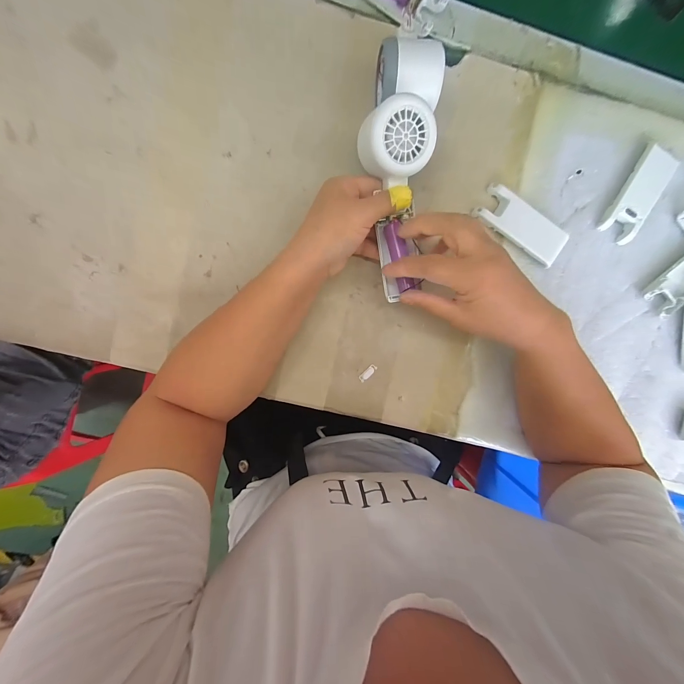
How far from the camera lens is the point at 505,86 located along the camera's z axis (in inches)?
12.25

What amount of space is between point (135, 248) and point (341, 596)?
1.140 feet

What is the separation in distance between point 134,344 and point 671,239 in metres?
0.60

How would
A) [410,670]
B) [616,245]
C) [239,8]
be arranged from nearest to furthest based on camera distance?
[410,670]
[239,8]
[616,245]

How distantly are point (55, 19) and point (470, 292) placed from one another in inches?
17.92

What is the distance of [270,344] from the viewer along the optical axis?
276 mm

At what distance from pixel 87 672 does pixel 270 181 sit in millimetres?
360

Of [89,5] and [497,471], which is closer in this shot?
[89,5]

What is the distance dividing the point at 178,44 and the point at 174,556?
1.407ft

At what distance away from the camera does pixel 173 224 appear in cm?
30.1

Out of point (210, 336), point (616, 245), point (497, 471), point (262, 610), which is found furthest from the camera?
point (497, 471)

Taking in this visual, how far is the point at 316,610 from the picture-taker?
168 millimetres

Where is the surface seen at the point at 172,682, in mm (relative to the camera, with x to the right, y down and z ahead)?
(-77, 155, 135)

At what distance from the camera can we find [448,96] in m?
0.31

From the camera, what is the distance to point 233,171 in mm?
304

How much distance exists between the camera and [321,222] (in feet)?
0.80

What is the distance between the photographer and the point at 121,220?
299 millimetres

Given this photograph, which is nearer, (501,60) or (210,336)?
(210,336)

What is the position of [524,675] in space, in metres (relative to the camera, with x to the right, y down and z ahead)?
(0.092, 0.168, 0.149)

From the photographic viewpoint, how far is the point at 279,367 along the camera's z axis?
0.33 meters

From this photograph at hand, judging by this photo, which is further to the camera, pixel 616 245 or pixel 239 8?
pixel 616 245

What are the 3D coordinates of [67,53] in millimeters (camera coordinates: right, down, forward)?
(-260, -274, 281)

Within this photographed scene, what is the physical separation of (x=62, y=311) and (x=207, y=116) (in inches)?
9.73
